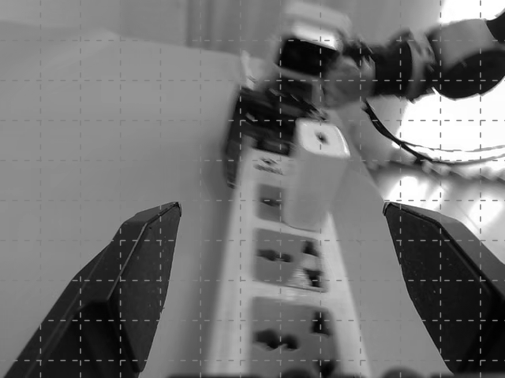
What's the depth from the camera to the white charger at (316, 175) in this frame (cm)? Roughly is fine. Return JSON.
{"value_cm": 14}
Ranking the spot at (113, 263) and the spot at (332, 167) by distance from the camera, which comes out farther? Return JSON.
{"value": "spot at (332, 167)"}
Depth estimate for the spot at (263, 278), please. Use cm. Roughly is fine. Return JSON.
{"value_cm": 12}
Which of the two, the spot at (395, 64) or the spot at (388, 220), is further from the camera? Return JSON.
{"value": "spot at (395, 64)"}
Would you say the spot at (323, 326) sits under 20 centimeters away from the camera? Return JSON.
{"value": true}
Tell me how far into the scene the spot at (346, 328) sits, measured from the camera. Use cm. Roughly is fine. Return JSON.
{"value_cm": 11}
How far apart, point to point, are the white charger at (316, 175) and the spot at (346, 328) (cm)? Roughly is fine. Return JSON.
{"value_cm": 6}
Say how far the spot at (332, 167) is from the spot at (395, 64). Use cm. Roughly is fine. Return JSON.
{"value_cm": 22}
